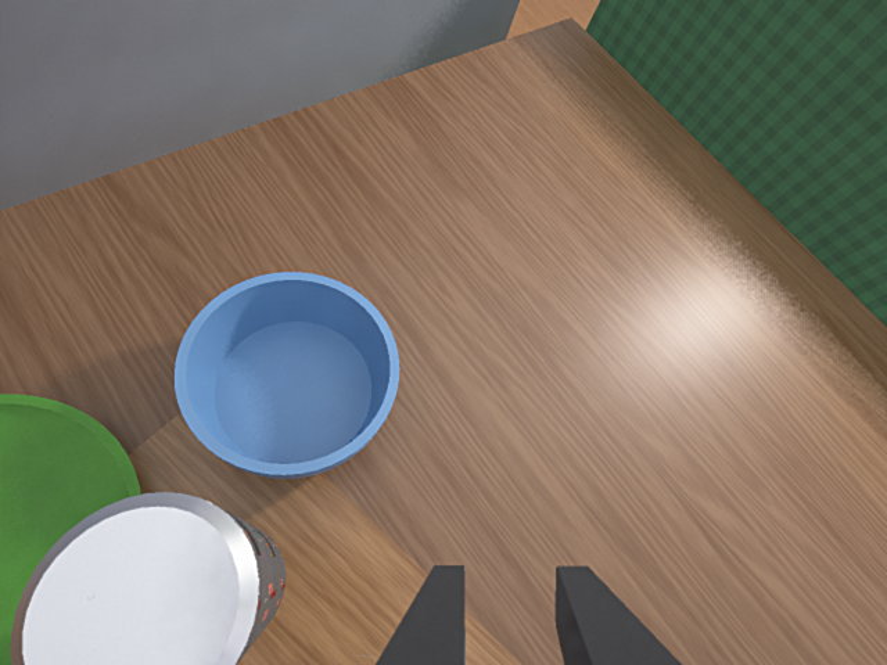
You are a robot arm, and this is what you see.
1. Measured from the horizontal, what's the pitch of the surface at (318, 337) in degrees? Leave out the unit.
0
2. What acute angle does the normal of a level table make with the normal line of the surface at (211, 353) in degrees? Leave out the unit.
80
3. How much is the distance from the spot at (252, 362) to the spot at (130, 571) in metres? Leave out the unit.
0.162
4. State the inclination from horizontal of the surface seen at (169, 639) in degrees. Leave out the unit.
0
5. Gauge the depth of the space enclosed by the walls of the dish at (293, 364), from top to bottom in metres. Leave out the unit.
0.039
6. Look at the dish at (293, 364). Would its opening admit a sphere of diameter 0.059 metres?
Yep
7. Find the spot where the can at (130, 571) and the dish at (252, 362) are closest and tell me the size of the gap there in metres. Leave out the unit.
0.020
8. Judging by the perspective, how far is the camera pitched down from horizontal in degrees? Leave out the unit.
62
